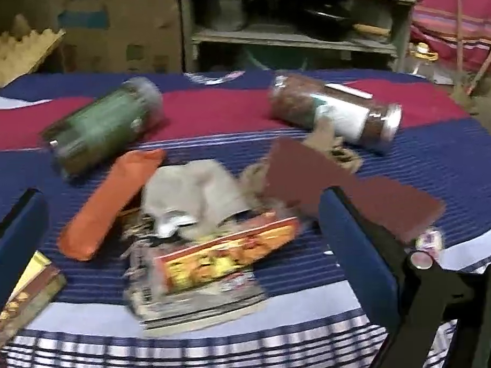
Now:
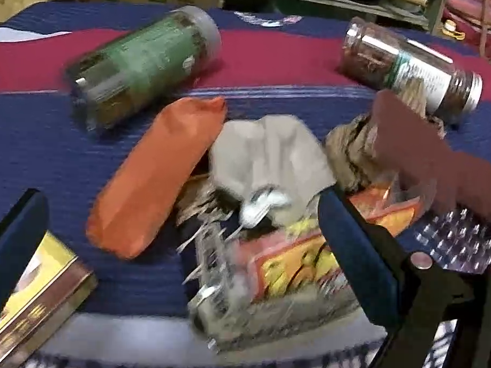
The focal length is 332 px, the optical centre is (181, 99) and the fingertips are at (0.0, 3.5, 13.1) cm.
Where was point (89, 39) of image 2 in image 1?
[64, 106]
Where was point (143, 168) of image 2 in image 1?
[101, 203]
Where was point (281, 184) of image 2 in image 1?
[186, 210]
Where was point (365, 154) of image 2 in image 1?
[265, 186]
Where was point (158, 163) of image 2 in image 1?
[111, 200]
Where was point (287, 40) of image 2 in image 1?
[226, 95]
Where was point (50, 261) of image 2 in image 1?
[33, 265]
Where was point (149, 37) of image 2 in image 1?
[104, 106]
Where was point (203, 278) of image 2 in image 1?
[133, 276]
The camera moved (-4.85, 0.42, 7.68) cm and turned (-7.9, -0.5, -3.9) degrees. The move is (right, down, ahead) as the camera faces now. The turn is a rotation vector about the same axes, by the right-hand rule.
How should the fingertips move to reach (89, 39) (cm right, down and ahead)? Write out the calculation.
Same point in image 1: (64, 106)
Lens distortion: too large to triangulate
Estimated depth: about 32.0 cm
Right of the camera: about -9.2 cm
Down from the camera: about -6.0 cm
Offset = (right, down, depth) - fingertips = (-9.2, -6.0, 32.0) - (0.0, 3.5, 13.1) = (-9.2, -9.5, 18.9) cm
If I closed now, would that point be between the fingertips? no
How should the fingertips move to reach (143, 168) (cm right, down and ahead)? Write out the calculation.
Same point in image 1: (101, 203)
Lens distortion: too large to triangulate
Estimated depth: about 19.0 cm
Right of the camera: about -2.2 cm
Down from the camera: about 4.1 cm
Offset = (right, down, depth) - fingertips = (-2.2, 4.1, 19.0) - (0.0, 3.5, 13.1) = (-2.2, 0.6, 5.9) cm
If I closed now, would that point be between the fingertips? no
